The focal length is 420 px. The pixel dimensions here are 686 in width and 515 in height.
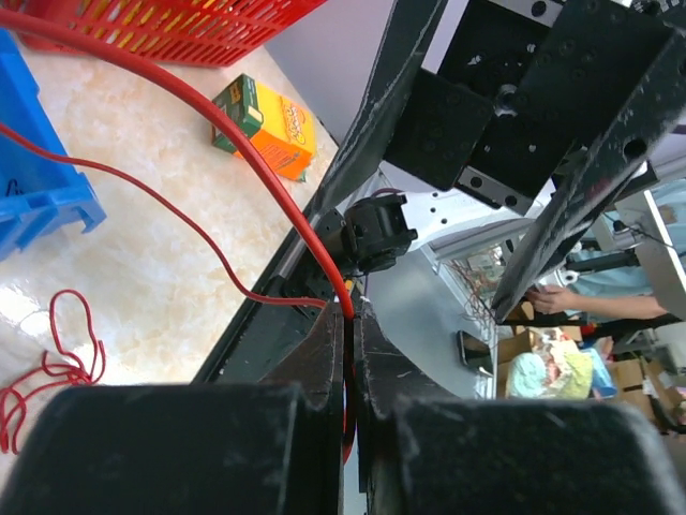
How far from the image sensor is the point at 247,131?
1.648 ft

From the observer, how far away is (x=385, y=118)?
173 millimetres

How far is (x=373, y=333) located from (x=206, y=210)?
1.363 feet

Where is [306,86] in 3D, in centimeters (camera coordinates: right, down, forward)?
(-7.7, -31.2, 75.9)

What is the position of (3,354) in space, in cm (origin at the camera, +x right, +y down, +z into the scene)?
(-24.9, 6.9, 29.9)

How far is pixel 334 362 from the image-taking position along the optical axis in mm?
91

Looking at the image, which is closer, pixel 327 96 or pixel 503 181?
pixel 503 181

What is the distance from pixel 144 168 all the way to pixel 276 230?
18.1cm

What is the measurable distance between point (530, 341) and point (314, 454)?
304.5 cm

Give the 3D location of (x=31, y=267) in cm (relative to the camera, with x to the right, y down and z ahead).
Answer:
(-25.2, 0.8, 32.9)

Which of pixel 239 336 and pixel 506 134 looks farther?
pixel 239 336

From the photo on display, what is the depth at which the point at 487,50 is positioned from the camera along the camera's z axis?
0.194 meters

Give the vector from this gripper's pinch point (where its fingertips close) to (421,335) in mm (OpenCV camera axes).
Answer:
(133, 121, 616)

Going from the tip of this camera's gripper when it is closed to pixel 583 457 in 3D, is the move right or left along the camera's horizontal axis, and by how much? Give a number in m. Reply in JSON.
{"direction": "right", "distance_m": 0.016}

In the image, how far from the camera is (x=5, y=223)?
0.819 ft

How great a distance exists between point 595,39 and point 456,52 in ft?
0.194

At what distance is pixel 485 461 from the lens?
0.099 ft

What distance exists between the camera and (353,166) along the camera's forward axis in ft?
0.546

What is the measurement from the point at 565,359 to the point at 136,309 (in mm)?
3006

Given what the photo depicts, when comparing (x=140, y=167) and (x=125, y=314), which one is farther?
(x=140, y=167)

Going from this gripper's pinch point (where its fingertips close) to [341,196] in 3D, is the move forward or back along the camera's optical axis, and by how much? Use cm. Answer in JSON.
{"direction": "forward", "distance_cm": 2.6}

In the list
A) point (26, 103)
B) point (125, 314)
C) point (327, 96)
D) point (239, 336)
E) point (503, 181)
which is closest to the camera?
point (503, 181)

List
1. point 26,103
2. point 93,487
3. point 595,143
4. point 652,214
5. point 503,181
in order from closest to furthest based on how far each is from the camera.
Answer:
point 93,487 < point 595,143 < point 503,181 < point 26,103 < point 652,214

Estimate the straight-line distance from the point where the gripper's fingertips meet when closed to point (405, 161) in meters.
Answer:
0.103

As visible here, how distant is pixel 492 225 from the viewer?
85.4 centimetres

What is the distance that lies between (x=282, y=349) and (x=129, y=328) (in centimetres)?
17.8

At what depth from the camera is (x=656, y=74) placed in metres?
0.149
